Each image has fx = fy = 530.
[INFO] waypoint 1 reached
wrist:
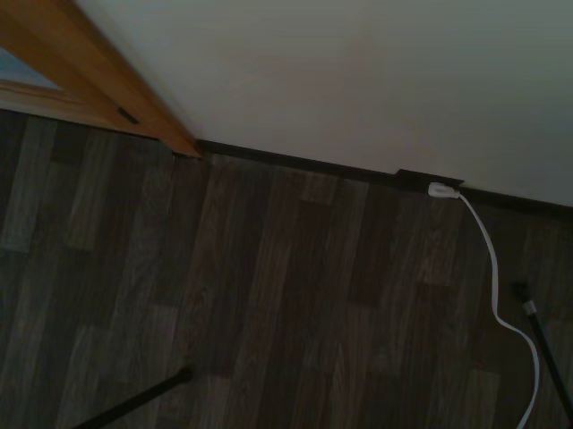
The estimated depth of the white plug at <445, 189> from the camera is 1.01 m.
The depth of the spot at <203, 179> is 1.10 m.
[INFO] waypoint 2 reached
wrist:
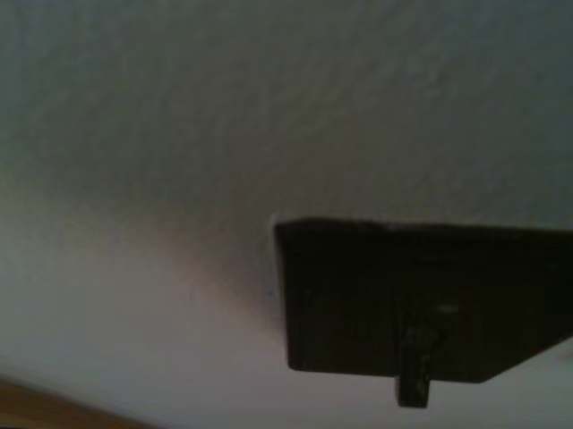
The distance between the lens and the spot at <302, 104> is 0.06 m.
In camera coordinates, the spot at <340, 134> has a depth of 0.07 m.
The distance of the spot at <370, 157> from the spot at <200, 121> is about 0.02 m.
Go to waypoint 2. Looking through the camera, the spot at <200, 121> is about 0.07 m away.
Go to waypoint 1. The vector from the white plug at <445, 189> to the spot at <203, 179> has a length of 0.48 m.
